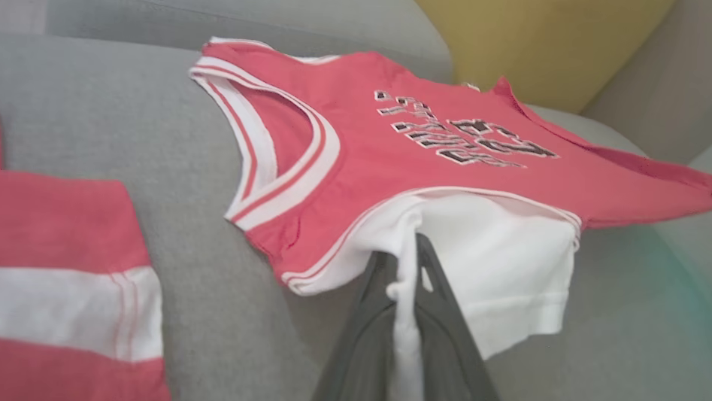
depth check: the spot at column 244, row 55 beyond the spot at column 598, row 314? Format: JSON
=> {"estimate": true}
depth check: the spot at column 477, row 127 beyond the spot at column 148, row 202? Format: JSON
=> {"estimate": true}
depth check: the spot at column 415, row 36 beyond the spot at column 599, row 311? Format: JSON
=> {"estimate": true}
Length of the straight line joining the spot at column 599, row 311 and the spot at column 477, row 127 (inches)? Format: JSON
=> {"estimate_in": 7.9}
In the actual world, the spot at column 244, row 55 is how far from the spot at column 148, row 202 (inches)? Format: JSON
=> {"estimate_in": 6.7}
